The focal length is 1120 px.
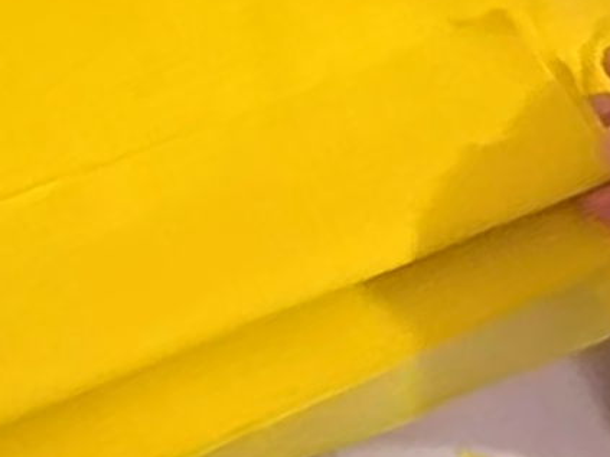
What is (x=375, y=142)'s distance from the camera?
42.4 centimetres

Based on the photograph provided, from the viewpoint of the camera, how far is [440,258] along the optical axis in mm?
423

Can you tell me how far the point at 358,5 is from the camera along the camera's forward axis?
17.29 inches

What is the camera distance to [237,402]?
0.413m

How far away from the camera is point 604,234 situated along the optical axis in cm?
42.3

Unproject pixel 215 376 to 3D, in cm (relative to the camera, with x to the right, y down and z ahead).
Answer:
(-3.3, 5.5, 41.4)

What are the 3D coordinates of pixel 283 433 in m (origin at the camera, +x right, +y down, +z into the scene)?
(-0.008, 0.075, 0.413)

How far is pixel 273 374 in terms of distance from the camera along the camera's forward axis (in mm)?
415

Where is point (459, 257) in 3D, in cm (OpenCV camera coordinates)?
(5.7, 1.1, 42.3)

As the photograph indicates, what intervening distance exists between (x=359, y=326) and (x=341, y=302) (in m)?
0.011

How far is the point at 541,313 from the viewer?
42.4cm

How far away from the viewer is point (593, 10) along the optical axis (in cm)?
45.3

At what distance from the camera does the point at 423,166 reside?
16.49 inches
